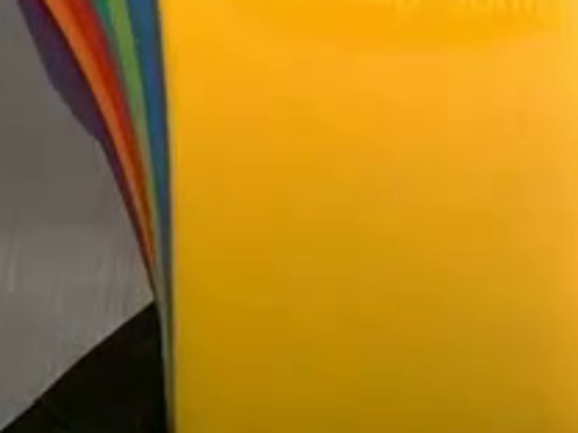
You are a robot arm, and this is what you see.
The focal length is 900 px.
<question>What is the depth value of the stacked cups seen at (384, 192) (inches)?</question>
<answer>Approximately 2.6 inches.</answer>
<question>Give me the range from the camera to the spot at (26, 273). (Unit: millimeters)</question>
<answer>It's 168 millimeters away.</answer>
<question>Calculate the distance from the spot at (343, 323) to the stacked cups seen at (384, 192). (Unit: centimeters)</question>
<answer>I'd say 1.0 centimeters.</answer>
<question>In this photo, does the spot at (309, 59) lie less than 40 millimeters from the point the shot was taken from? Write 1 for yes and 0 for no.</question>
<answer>0</answer>
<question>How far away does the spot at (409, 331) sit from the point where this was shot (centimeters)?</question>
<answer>The camera is 6.8 centimeters from the spot at (409, 331).</answer>
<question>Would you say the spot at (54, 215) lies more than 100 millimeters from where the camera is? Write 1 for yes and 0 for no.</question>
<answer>1</answer>
